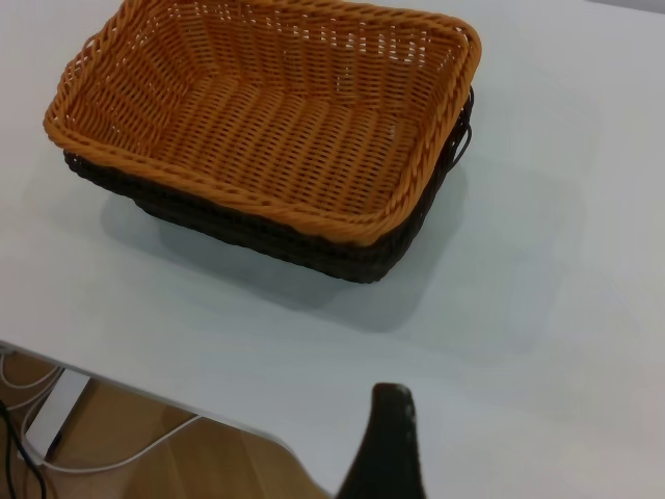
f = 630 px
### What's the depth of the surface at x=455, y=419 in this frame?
Roughly 47.2 centimetres

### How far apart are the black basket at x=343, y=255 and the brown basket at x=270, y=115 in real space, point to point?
Roughly 19.0 centimetres

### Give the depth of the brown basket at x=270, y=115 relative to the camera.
Roughly 58.0 centimetres

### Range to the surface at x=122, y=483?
Roughly 131.2 centimetres

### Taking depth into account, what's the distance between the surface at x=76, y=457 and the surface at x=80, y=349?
Roughly 94.6 centimetres

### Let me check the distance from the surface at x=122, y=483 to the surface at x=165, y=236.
Roughly 92.5 centimetres

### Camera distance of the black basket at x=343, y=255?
Roughly 45.4 centimetres

